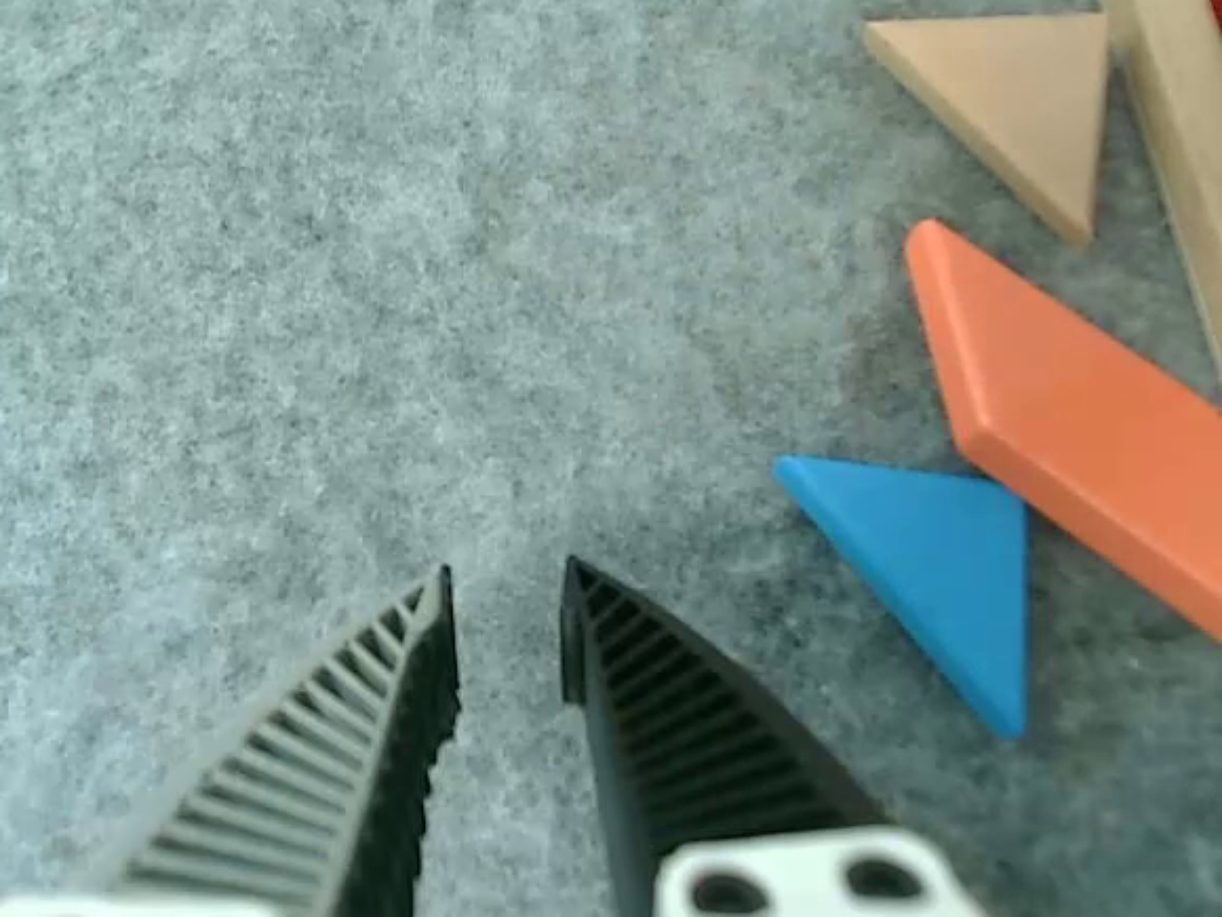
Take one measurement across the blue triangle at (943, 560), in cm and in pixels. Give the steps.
Real size ≈ 2.1 cm
Opposite edges: (890, 606), (1016, 498)
Apparent size = √((1016 - 890)² + (606 - 498)²) = 166 px
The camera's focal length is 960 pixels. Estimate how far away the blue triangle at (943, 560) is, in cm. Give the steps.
Depth = focal length · real size / apparent size = 960 · 2.1 / 166 = 12.1 cm
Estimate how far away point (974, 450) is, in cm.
12.0
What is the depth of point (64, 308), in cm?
14.6
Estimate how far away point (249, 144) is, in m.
0.147
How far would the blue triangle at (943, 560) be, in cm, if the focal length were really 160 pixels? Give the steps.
Depth = focal length · real size / apparent size = 160 · 2.1 / 166 = 2.0 cm
